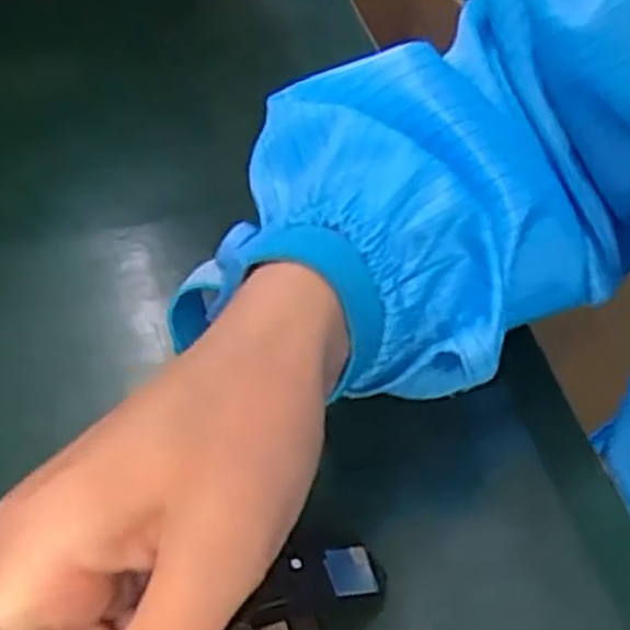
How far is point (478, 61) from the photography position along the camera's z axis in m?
0.313

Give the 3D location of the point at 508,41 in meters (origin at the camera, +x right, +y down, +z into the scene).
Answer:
(0.070, -0.098, 0.315)

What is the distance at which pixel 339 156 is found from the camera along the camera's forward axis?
0.270m

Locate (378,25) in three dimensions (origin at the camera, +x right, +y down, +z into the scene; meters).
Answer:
(0.061, -0.275, 0.838)

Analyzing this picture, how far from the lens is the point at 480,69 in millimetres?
311

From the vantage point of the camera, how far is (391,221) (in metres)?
0.262

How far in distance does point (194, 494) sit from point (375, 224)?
4.22 inches

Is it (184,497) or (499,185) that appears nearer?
(184,497)

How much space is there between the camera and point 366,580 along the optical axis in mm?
285

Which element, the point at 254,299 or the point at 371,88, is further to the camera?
the point at 371,88

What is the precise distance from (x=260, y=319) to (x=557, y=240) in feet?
0.384

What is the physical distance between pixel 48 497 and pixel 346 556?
0.125m

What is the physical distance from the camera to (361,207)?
26.4 cm

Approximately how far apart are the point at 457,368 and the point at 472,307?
20 millimetres

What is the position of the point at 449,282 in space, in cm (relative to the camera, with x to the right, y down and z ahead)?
(4.4, -1.1, 28.2)

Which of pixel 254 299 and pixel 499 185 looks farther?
pixel 499 185

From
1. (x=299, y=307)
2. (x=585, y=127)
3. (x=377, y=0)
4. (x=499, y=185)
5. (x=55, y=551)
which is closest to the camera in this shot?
(x=55, y=551)

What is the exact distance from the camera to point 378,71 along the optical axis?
285 millimetres

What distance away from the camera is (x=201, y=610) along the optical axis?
0.597ft

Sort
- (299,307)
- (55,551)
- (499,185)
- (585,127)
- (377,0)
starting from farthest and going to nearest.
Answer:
(377,0)
(585,127)
(499,185)
(299,307)
(55,551)

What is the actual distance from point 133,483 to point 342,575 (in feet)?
0.367

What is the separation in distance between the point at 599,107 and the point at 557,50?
0.078 feet

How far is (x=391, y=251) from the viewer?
26.4 cm
